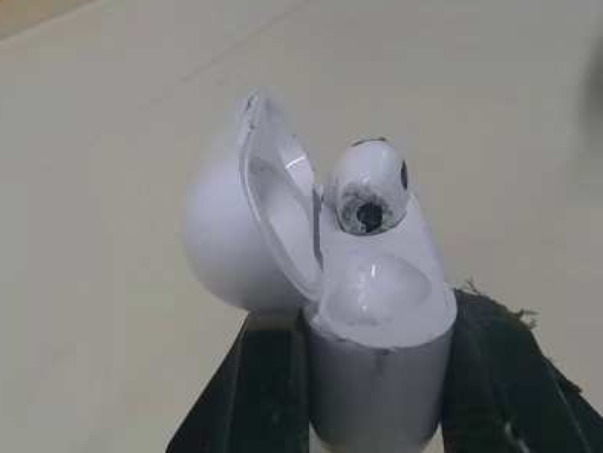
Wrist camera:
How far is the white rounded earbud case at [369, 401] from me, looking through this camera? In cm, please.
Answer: Roughly 7.4 centimeters.
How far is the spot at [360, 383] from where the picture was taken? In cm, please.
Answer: Roughly 7.3 centimeters.
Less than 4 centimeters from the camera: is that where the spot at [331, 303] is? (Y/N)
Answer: N.
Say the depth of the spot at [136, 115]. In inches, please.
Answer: Roughly 12.8 inches.
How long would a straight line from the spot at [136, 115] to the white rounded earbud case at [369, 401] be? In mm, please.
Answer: Roughly 281 millimeters.
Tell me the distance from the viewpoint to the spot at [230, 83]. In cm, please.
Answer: Roughly 34.8 centimeters.
